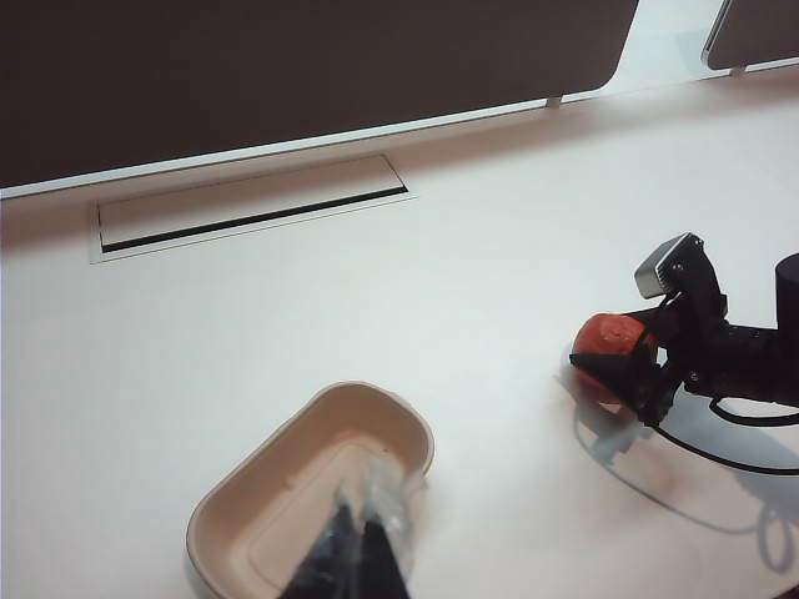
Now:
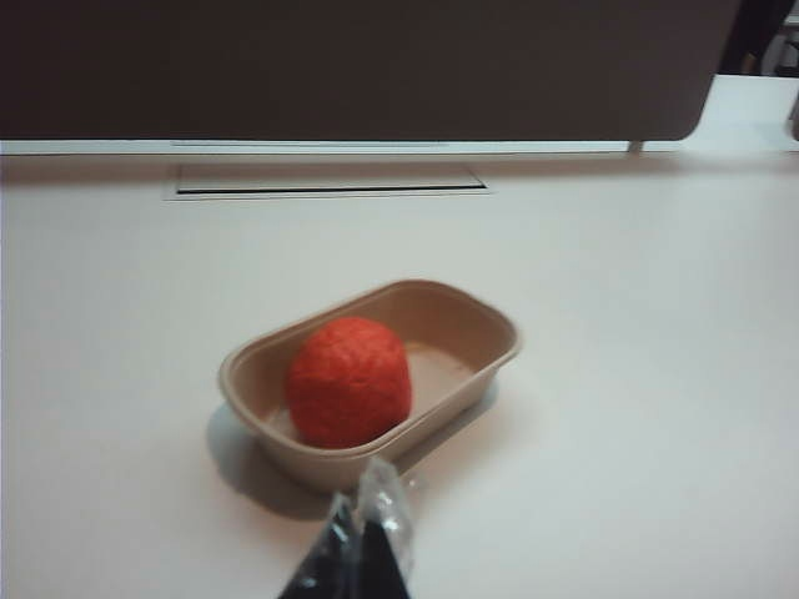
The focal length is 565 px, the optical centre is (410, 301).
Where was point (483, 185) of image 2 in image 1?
[404, 186]
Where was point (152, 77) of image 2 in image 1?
[47, 125]
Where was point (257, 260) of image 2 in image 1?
[196, 337]
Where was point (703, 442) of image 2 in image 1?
[580, 499]
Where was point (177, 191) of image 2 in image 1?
[103, 247]
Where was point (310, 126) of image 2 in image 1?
[222, 139]
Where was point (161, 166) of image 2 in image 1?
[78, 208]
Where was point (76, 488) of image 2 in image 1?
out of view
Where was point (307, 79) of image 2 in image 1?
[210, 98]
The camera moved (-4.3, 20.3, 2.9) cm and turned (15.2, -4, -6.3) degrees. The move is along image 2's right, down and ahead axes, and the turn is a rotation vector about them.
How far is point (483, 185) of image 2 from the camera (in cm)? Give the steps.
In image 1: (404, 186)
Lens distortion: small
Corrected for the turn = (404, 186) rotated by (-15.2, 4, 6.3) degrees = (448, 339)
Shift in y = 339 - 185 = 154 px
Pixels from centre = 339 - 301 = 38 px
Depth = (focal length * move down - pixels from centre * move ahead) / shift = (565 * 20.3 - 38 * 2.9) / 154 = (11469.5 - 110.2) / 154 = 11359.3 / 154 = 73.8 cm
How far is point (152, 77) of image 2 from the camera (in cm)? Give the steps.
In image 1: (47, 125)
Lens distortion: small
Corrected for the turn = (47, 125) rotated by (-15.2, 4, 6.3) degrees = (129, 251)
Shift in y = 251 - 77 = 174 px
Pixels from centre = 251 - 301 = -50 px
Depth = (focal length * move down - pixels from centre * move ahead) / shift = (565 * 20.3 - (-50) * 2.9) / 174 = (11469.5 - (-145)) / 174 = 11614.5 / 174 = 66.8 cm
